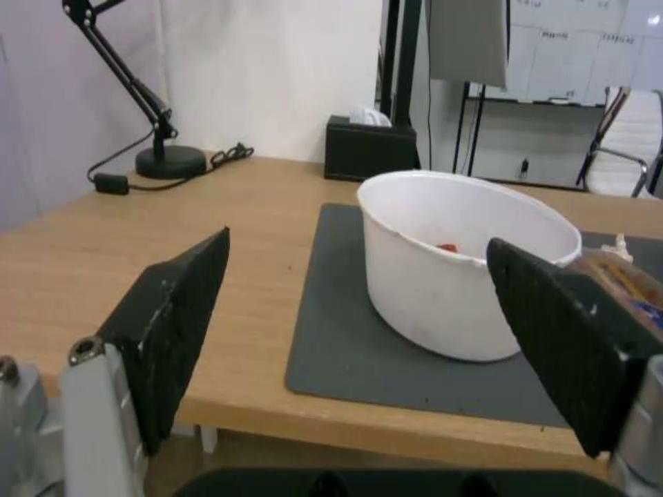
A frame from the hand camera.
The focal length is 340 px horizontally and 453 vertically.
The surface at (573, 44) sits 258.3 centimeters from the camera.
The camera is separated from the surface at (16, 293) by 36.9 centimeters.
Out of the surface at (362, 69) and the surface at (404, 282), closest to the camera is the surface at (404, 282).
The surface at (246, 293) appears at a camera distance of 40.2 centimeters.
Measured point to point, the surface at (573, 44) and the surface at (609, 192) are 106.1 centimeters apart.
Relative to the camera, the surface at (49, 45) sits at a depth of 82.9 centimeters.
